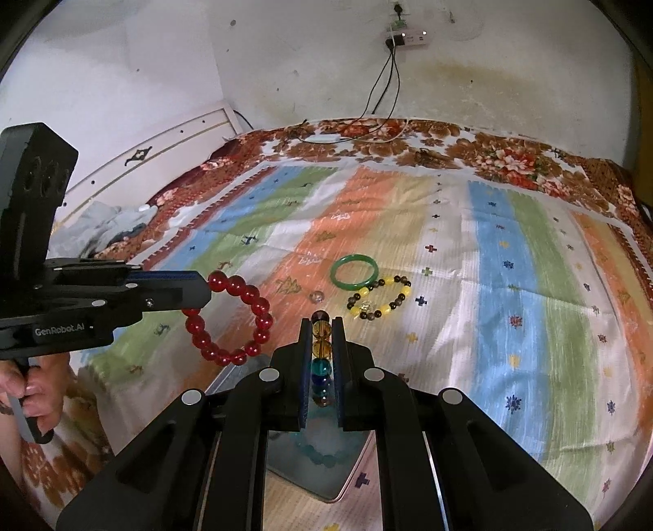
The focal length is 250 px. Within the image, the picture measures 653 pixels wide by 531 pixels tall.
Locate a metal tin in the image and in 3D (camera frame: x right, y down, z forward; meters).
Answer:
(350, 461), at (0.023, 0.180, 0.181)

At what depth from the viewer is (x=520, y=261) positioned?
0.338 m

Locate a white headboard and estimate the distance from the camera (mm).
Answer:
[163, 147], 851 mm

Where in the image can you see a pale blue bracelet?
(322, 449)

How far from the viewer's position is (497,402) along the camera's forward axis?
194mm

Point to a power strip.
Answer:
[405,39]

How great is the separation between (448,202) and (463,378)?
405mm

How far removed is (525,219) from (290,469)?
0.622 meters

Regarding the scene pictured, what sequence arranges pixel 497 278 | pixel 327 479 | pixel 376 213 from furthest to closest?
pixel 376 213, pixel 497 278, pixel 327 479

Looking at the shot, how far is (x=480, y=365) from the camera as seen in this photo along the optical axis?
23.3cm

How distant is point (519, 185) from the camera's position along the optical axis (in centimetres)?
54.4

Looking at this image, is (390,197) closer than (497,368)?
No

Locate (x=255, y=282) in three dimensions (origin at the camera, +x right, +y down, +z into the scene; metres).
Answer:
(-0.112, 0.024, 0.389)

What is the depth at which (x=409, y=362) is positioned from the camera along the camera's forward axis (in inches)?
10.17

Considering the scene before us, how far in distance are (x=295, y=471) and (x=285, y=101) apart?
1335mm

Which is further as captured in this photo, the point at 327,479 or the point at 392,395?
the point at 327,479

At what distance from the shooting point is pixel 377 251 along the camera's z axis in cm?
41.0

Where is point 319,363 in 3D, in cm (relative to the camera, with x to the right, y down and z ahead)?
(-0.3, 4.5, 11.2)

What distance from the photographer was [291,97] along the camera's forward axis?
1.004 metres

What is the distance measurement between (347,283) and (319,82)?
39.78 inches

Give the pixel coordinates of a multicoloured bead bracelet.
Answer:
(320,363)

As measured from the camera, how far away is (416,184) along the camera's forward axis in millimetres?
587
